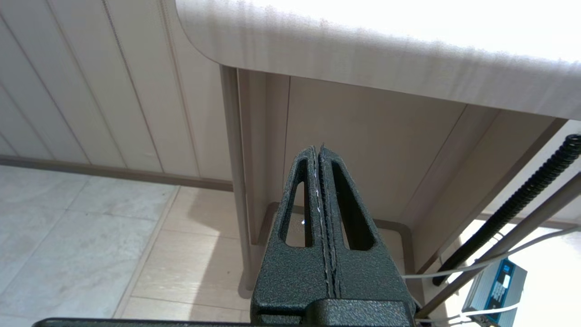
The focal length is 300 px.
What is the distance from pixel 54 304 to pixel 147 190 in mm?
374

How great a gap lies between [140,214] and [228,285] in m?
0.358

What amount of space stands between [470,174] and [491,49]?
1.694 feet

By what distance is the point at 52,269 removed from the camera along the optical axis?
784 mm

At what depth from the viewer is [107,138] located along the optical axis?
881 millimetres

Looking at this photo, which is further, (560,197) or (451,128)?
(451,128)

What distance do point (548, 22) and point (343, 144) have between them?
548 millimetres

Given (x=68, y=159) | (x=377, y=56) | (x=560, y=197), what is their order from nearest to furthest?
(x=377, y=56), (x=560, y=197), (x=68, y=159)

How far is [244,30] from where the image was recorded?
214 mm

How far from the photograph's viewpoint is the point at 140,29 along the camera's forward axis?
619mm

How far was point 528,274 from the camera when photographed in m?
0.866

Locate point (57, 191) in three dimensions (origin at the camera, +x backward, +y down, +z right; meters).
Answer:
(-0.942, 0.078, -0.752)

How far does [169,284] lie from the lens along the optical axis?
0.773 m

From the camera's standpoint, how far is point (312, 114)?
0.674 meters

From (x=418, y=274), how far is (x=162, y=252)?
69.3cm

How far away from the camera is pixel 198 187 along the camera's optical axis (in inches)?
38.49

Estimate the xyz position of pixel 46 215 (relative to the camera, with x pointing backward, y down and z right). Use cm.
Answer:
(-88.5, 14.5, -74.1)

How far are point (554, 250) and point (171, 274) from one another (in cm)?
116.9

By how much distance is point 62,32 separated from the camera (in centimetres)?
64.8

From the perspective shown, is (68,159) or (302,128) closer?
(302,128)

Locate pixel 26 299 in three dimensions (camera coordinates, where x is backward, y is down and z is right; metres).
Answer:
(-0.736, 0.334, -0.665)

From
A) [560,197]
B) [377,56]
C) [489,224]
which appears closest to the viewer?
[377,56]

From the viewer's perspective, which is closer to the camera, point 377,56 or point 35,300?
point 377,56
